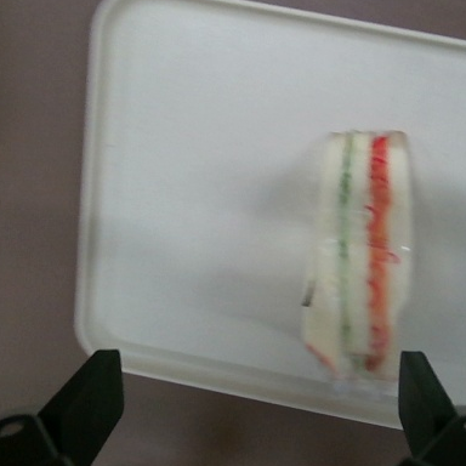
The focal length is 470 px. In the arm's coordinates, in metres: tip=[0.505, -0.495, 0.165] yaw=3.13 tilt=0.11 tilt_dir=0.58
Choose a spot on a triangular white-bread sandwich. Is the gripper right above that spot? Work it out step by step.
Triangular white-bread sandwich: at (357, 296)
Where the gripper would land: (302, 230)
Offset right in the picture ~ 0.035 m
Offset up in the picture ~ -0.012 m
Picture right, in the arm's axes = (cos(yaw), sin(yaw)) = (cos(3.13), sin(3.13)) = (-1.000, 0.012)
Picture up, in the arm's axes = (-sin(yaw), cos(yaw)) = (-0.012, -1.000)
Move = offset right * picture right + offset up * picture up = 0.035 * (-1.000, 0.012) + (-0.012) * (-0.012, -1.000) = (-0.035, 0.012) m
New position = tip + move = (0.505, -0.495) + (-0.035, 0.012) = (0.470, -0.483) m
Distance to move = sqrt((-0.035)**2 + 0.012**2) = 0.037 m
Lined up (within 0.02 m)? 0.037 >= 0.02, so no
